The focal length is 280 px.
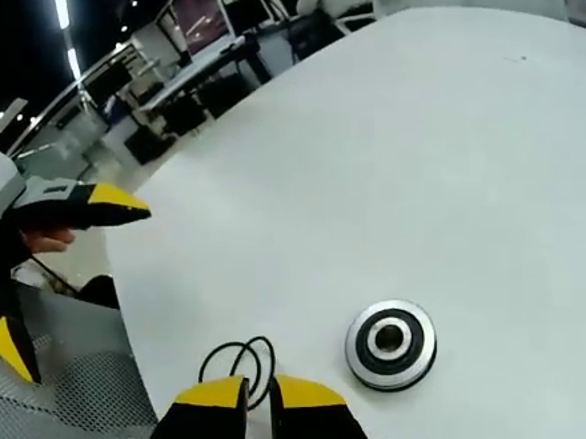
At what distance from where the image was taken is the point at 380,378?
0.101 metres

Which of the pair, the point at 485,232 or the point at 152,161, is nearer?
the point at 485,232

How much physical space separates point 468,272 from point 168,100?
22.27 inches

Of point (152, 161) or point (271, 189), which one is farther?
point (152, 161)

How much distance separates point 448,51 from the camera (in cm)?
35.4

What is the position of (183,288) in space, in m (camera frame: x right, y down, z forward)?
(-0.091, 0.057, 0.218)

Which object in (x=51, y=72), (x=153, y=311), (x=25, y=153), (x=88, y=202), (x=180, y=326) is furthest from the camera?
(x=25, y=153)

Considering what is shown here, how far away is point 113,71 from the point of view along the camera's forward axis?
2.357m

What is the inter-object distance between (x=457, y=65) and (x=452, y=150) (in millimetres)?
219

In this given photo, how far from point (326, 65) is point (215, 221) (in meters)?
0.403

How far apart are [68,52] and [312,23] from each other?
3.822 meters

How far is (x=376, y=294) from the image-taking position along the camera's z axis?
0.494 ft

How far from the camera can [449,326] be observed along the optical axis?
11.9cm

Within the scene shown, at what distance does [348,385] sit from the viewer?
0.395ft

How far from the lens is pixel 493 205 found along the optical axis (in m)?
0.153

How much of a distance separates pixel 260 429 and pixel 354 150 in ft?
0.761

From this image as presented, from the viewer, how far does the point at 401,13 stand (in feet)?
2.328

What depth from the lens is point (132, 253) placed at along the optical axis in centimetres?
29.8

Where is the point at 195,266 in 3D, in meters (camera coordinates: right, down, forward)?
(-0.084, 0.041, 0.232)

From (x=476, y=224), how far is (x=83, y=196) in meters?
0.271

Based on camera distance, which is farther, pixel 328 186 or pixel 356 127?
pixel 356 127

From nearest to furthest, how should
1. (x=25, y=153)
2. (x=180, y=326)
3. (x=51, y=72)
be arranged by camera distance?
(x=180, y=326)
(x=51, y=72)
(x=25, y=153)

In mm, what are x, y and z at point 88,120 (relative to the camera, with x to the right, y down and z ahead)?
(-3408, -1783, 3670)
